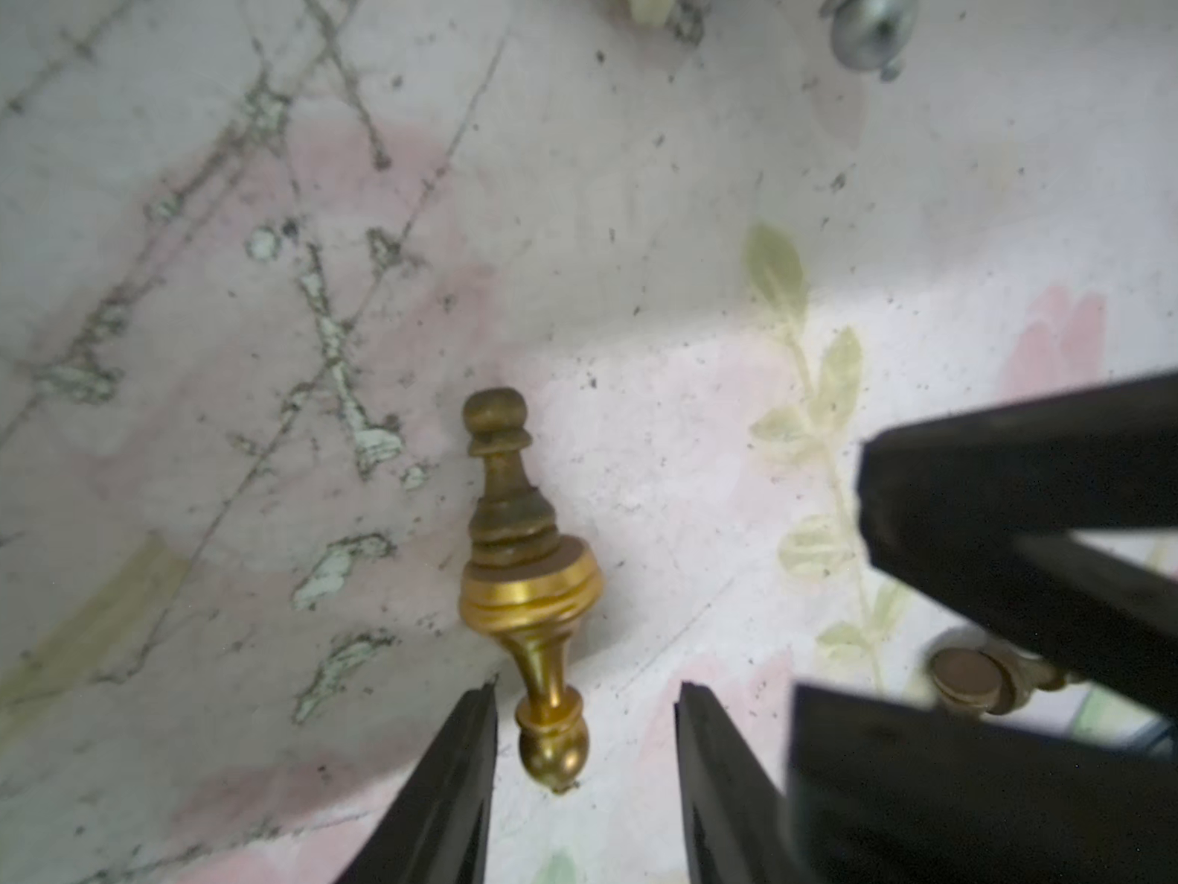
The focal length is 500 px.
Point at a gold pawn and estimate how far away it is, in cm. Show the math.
Pixel: (530, 575)
Endpoints: (462, 589), (601, 591)
Size in pixels = √((601 − 462)² + (591 − 589)²) = 139 px
Actual size ≈ 2.4 cm
Depth = focal length × actual size ÷ size in pixels = 500 × 2.4 ÷ 139 = 8.6 cm
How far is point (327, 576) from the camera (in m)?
0.088
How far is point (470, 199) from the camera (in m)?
0.084
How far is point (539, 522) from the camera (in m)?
0.088
